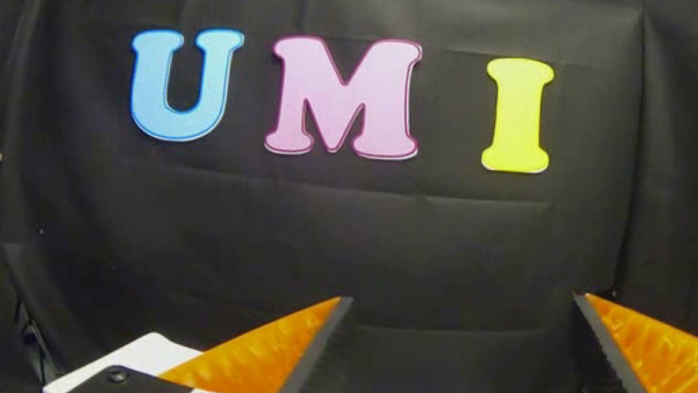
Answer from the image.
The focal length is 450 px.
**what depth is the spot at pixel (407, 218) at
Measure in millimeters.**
around 1004mm

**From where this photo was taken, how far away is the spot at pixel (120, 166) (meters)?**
around 1.085m

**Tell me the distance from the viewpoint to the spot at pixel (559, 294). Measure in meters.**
around 0.994m

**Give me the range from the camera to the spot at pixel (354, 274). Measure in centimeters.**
around 102.6cm

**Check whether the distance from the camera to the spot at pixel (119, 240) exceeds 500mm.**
yes

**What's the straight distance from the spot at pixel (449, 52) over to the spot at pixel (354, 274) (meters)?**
around 0.635m

